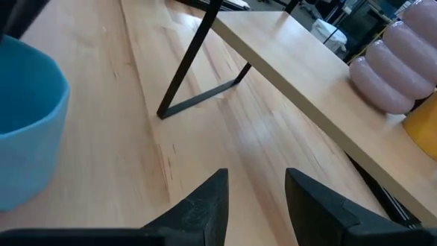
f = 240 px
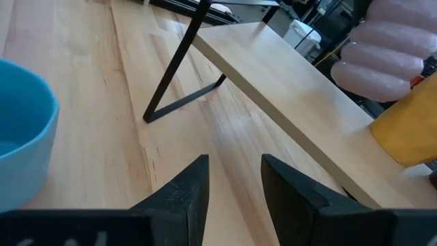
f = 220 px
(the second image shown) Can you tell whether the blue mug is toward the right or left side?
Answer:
left
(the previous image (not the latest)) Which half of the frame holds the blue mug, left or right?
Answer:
left
